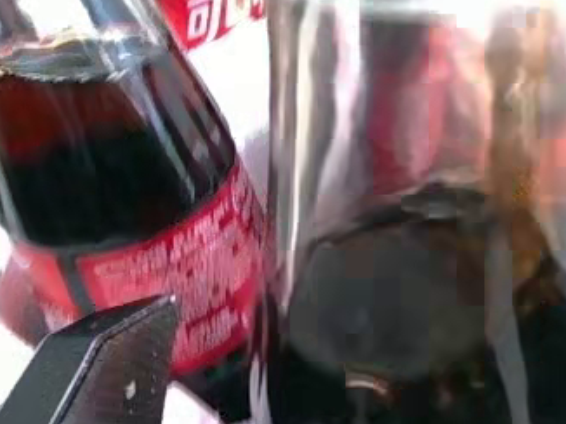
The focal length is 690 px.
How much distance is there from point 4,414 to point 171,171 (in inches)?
2.74

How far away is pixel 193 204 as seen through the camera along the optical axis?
132 mm

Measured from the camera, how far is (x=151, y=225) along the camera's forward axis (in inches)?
5.08

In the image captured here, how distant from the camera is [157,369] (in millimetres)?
88

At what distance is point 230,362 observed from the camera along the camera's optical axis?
0.475ft

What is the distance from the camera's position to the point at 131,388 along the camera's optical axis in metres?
0.080

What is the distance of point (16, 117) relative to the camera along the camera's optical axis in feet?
0.393

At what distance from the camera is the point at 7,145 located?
12.3 cm

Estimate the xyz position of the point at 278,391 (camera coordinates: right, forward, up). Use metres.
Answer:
(0.000, 0.079, -0.021)

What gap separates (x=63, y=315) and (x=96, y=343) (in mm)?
65

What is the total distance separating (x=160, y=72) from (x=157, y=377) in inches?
2.44

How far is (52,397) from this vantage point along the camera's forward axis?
0.218ft

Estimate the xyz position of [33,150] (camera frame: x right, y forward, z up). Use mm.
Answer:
(-43, 121, 10)

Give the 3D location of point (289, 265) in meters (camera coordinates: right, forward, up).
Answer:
(0.001, 0.079, -0.006)

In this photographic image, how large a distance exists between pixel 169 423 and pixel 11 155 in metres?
0.055

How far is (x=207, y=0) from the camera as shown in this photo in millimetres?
233

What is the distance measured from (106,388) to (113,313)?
1.5 cm
